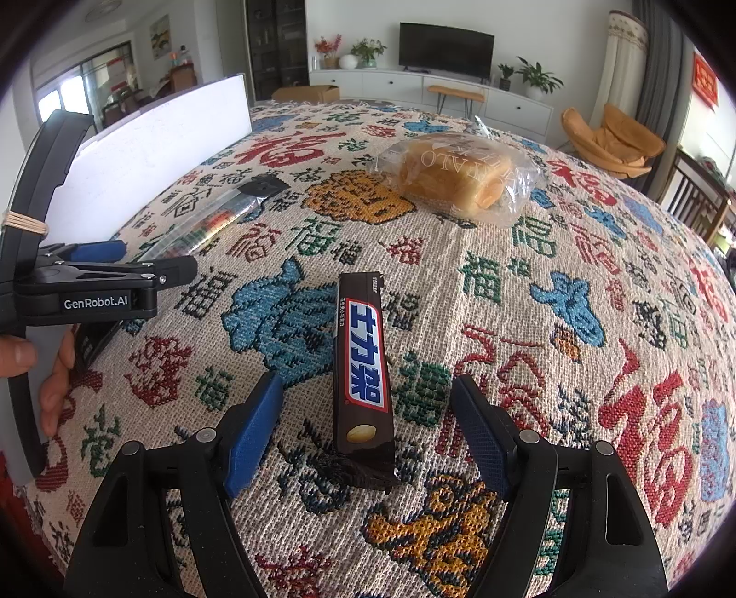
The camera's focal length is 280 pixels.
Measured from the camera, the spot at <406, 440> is 10 cm away.
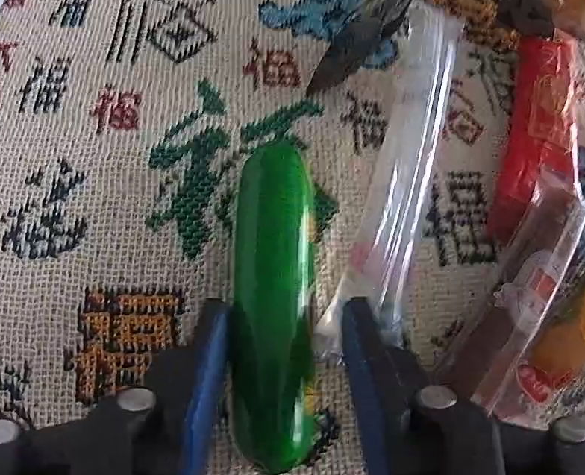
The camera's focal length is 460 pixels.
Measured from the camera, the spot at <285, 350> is 11 cm away.
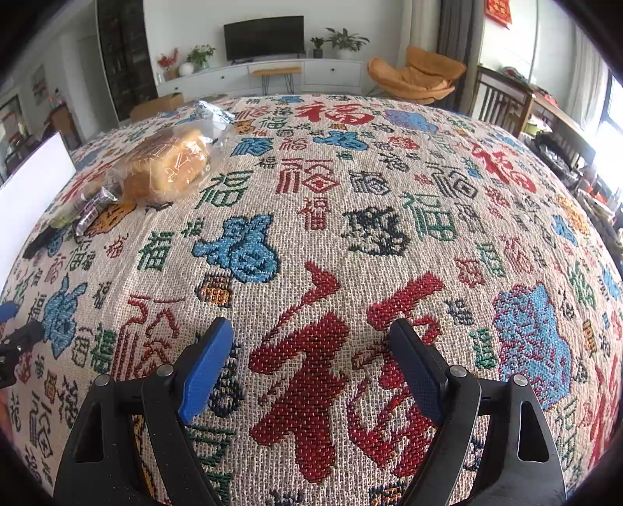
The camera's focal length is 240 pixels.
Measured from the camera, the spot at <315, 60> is 185 cm away.
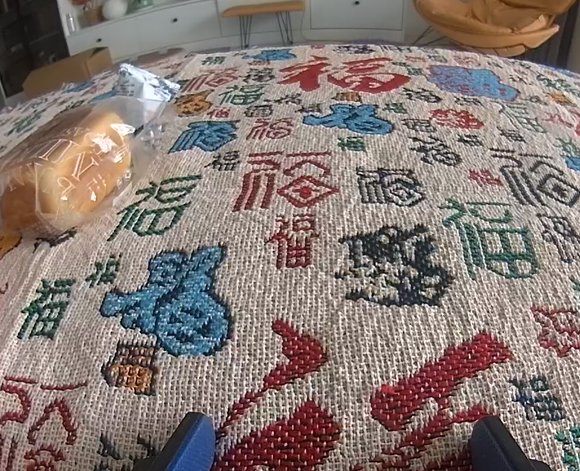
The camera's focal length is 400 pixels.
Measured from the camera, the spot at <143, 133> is 22 cm away.
